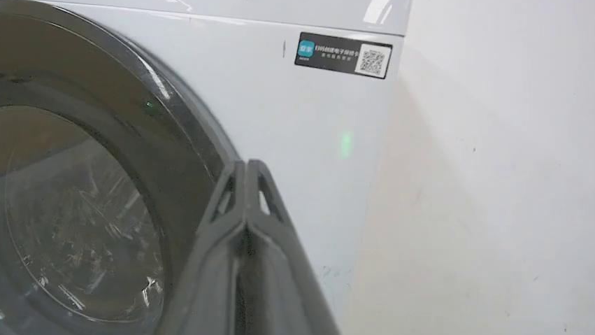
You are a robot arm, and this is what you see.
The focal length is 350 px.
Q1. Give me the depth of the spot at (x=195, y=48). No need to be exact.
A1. 26 centimeters

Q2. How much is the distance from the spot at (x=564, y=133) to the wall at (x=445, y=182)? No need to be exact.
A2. 24 centimeters

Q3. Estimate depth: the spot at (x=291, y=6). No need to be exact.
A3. 25 centimeters

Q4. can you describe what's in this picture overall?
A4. a grey gripper points at the front of a white front-loading washer or dryer with a round dark door. there's a dark sticker with a qr code near the machine's upper right, and a plain pale wall beside it. a faint green spot of light shows on the white panel.

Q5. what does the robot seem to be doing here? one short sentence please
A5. it seems to be approaching the front of a laundry machine, maybe to work its door.

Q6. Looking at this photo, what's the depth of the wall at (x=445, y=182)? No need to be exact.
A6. 79 centimeters

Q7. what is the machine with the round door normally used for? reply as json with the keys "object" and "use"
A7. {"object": "front-loading laundry machine", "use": "washing or drying clothes"}

